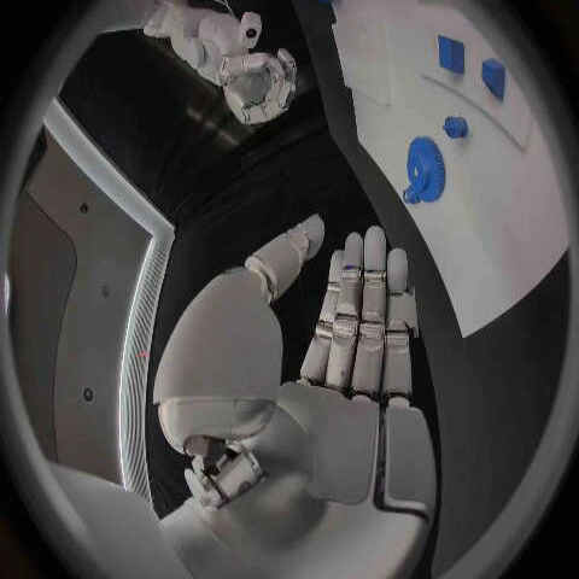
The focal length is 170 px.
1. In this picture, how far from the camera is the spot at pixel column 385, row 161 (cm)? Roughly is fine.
22 centimeters
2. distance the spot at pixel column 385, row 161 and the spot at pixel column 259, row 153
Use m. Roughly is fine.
1.14 meters
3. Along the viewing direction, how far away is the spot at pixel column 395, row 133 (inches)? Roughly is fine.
6 inches
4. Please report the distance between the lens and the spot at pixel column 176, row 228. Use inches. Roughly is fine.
59 inches
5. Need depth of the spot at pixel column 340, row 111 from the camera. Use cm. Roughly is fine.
33 centimeters
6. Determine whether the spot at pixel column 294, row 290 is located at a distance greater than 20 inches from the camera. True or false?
true
